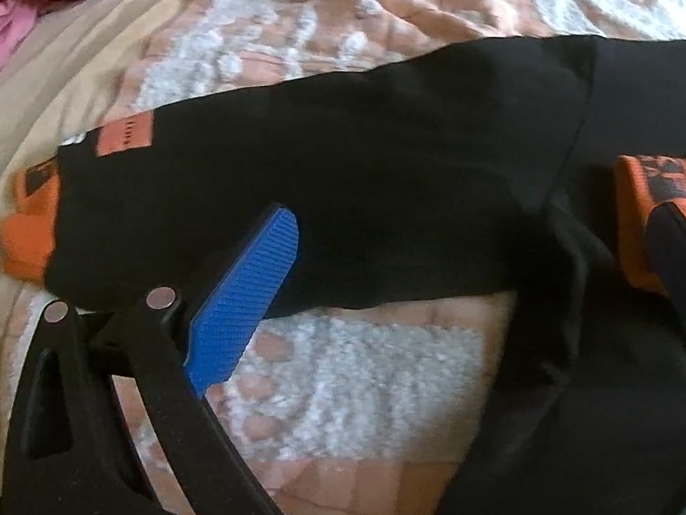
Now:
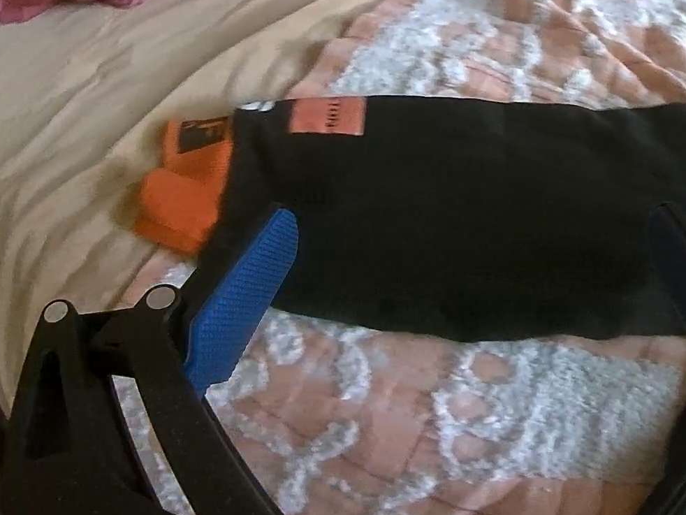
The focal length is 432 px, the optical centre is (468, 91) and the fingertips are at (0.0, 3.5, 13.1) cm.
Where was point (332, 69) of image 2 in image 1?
[132, 91]
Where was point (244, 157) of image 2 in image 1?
[67, 188]
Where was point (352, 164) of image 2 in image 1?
[147, 174]
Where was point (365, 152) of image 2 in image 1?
[155, 161]
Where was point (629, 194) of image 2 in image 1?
[388, 151]
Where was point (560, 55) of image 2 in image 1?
[334, 25]
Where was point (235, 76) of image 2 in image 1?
[64, 118]
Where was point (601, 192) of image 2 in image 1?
[356, 154]
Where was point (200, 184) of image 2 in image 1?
[40, 219]
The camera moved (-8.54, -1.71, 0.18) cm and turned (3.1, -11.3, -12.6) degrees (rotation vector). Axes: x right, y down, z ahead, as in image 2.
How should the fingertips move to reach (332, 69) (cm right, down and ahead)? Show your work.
Same point in image 1: (132, 91)
Lens distortion: too large to triangulate
Estimated depth ≈ 25.9 cm
Right of the camera ≈ -8.5 cm
Down from the camera ≈ -1.4 cm
From the fingertips = (right, down, depth) - fingertips = (-8.5, -1.4, 25.9) - (0.0, 3.5, 13.1) = (-8.5, -4.9, 12.8) cm
Between the fingers? no
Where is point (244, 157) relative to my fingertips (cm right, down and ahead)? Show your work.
Same point in image 1: (67, 188)
Lens distortion: too large to triangulate
Estimated depth ≈ 19.8 cm
Right of the camera ≈ -11.5 cm
Down from the camera ≈ 3.4 cm
From the fingertips = (right, down, depth) - fingertips = (-11.5, 3.4, 19.8) - (0.0, 3.5, 13.1) = (-11.5, -0.1, 6.7) cm
Between the fingers? no
